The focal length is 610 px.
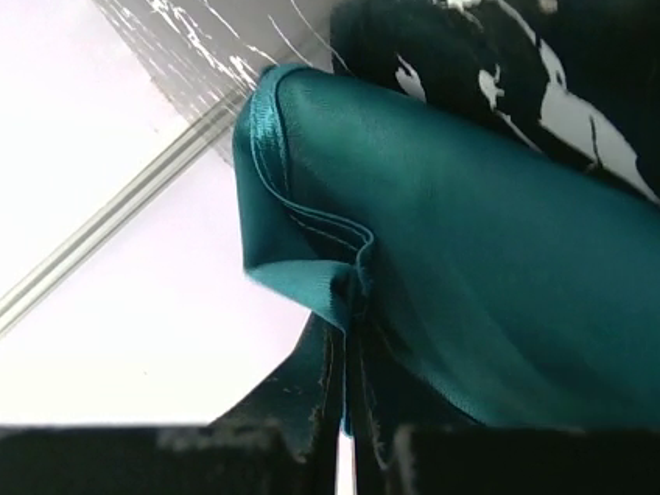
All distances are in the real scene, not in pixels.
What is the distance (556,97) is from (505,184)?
0.018 meters

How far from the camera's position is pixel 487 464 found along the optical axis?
0.108ft

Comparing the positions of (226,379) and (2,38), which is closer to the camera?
(2,38)

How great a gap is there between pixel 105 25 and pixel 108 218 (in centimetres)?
30.5

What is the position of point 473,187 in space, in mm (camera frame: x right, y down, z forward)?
(26, -11, 107)

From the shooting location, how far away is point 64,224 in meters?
0.838

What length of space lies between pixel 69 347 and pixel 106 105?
340 millimetres

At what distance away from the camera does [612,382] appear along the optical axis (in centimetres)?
9.2

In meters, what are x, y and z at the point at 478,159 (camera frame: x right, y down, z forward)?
(0.027, -0.016, 0.108)

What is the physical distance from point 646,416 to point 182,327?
79.2 centimetres

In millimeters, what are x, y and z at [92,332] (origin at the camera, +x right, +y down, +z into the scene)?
(-324, 116, 846)

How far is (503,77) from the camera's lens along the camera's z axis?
0.097 metres

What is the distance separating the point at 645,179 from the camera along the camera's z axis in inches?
3.42

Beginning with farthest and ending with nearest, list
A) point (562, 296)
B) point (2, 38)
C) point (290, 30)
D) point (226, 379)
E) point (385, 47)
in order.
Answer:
1. point (226, 379)
2. point (2, 38)
3. point (290, 30)
4. point (385, 47)
5. point (562, 296)

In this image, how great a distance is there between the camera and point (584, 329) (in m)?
0.094

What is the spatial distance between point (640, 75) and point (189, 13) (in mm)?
232

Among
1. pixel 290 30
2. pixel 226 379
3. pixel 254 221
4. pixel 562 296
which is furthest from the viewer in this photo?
pixel 226 379

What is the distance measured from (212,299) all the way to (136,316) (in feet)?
0.354

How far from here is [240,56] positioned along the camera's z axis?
0.807 feet

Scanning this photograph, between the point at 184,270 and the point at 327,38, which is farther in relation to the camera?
the point at 184,270

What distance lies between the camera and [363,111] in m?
0.129

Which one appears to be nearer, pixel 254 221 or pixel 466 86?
pixel 466 86

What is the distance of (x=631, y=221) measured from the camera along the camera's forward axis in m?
0.087
